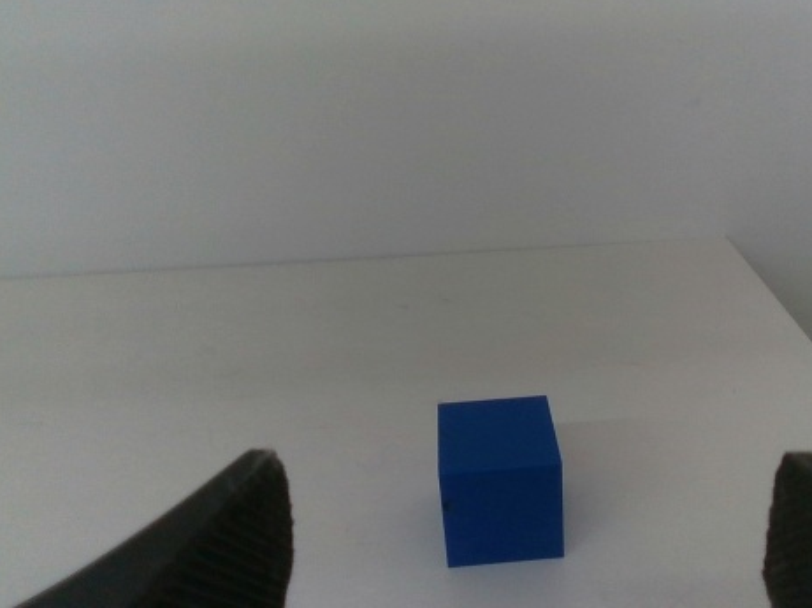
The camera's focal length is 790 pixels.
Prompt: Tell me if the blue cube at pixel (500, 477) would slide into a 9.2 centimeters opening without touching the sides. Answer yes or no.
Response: yes

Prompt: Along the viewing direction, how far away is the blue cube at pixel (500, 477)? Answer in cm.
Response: 31.4 centimeters

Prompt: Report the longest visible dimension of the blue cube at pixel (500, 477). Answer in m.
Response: 0.069 meters

